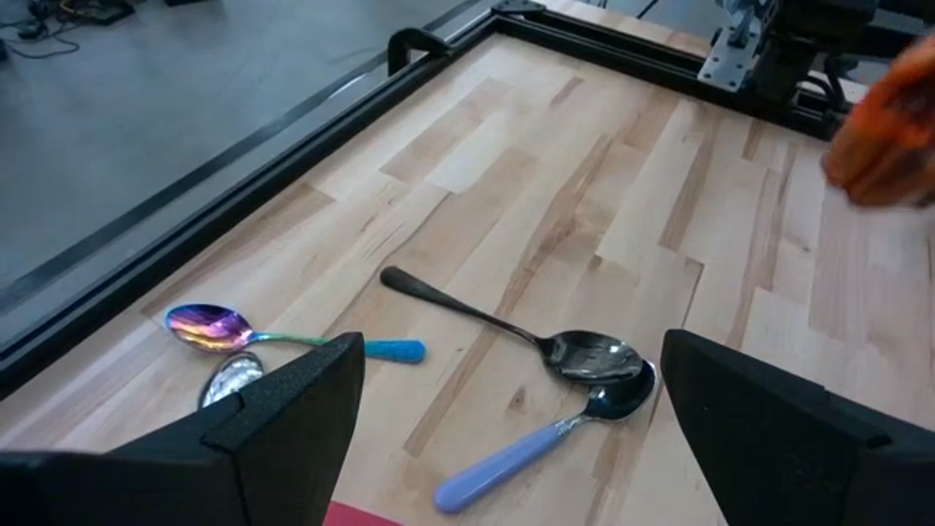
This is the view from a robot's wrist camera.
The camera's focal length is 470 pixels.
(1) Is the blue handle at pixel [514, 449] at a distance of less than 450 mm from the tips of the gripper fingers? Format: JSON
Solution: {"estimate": true}
